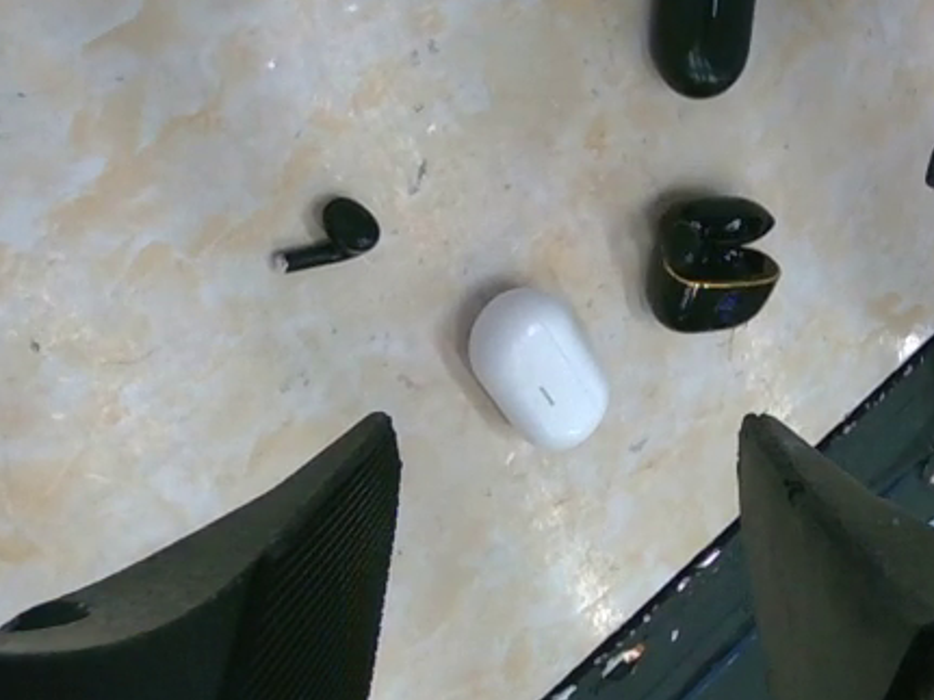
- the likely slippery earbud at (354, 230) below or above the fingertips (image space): above
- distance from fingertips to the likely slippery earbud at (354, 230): 0.158 metres
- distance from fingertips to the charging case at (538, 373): 0.173 metres
